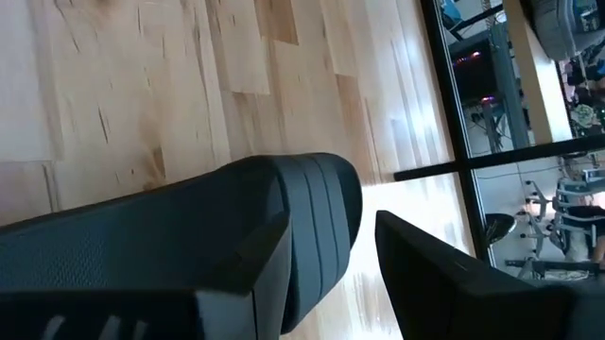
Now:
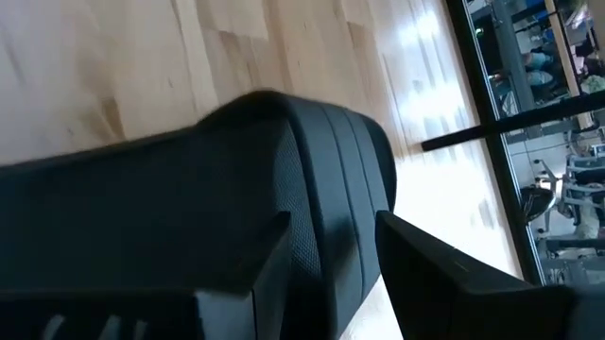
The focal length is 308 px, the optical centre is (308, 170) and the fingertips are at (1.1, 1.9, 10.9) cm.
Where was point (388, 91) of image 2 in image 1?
[366, 128]
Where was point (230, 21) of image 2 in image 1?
[241, 82]
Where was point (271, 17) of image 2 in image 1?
[273, 75]
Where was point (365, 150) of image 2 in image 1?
[332, 191]
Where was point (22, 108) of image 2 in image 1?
[105, 156]
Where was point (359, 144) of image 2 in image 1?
[327, 186]
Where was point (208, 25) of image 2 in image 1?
[225, 88]
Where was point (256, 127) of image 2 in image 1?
[256, 172]
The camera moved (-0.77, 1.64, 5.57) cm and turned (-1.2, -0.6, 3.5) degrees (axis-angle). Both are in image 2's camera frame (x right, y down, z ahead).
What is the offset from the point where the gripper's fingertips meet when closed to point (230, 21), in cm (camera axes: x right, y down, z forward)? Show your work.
In image 1: (241, 82)
Lens distortion: small
Without the rotation = (241, 82) rotated by (1.2, 0.6, -3.5) degrees = (239, 79)
Parallax in y = 79 - 21 = 58 px
Pixels from centre = 79 - 170 = -91 px
Depth = (focal length * move down - pixels from centre * move ahead) / parallax = (308 * 1.64 - (-91) * 5.57) / 58 = (505.12 - (-506.87)) / 58 = 1011.99 / 58 = 17.4 cm
Right of the camera: about -4.5 cm
Down from the camera: about -8.6 cm
Offset = (right, down, depth) - fingertips = (-4.5, -8.6, 17.4) - (1.1, 1.9, 10.9) = (-5.6, -10.5, 6.5) cm
Would closing now pinch that exact spot? no
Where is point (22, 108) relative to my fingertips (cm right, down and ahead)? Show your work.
In image 1: (105, 156)
Lens distortion: small
Without the rotation = (105, 156) rotated by (1.2, 0.6, -3.5) degrees = (109, 162)
Parallax in x = 109 - 22 = 87 px
Pixels from centre = 109 - 308 = -199 px
Depth = (focal length * move right - pixels from centre * move ahead) / parallax = (308 * (-0.77) - (-199) * 5.57) / 87 = (-237.16 - (-1108.43)) / 87 = 871.27 / 87 = 10.0 cm
Right of the camera: about -9.5 cm
Down from the camera: about -2.1 cm
Offset = (right, down, depth) - fingertips = (-9.5, -2.1, 10.0) - (1.1, 1.9, 10.9) = (-10.6, -4.0, -0.9) cm
Would closing now pinch that exact spot? no
